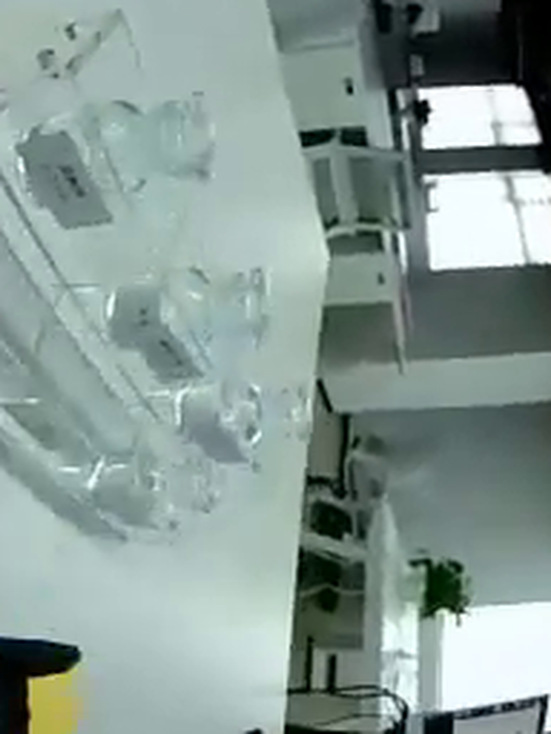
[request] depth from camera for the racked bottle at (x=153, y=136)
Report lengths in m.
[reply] Roughly 0.242 metres.
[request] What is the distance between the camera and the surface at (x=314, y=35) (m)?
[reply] 0.993 metres from the camera.
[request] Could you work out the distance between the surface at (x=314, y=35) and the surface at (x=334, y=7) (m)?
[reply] Approximately 0.071 metres.
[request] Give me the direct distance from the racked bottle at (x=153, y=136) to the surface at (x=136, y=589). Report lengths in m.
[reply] Around 0.374 metres, point to point.
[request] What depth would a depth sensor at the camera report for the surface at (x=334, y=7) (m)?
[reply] Maybe 0.939 metres.
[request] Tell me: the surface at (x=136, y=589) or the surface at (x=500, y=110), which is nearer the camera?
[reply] The surface at (x=136, y=589), it seems.
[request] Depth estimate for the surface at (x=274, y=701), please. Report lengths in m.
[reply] I'd estimate 0.796 metres.
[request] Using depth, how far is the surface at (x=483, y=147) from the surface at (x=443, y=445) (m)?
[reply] My estimate is 2.900 metres.
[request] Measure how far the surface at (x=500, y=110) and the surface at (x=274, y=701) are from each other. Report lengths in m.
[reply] 5.890 metres or so.
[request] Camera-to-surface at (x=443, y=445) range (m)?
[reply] It's about 5.463 metres away.
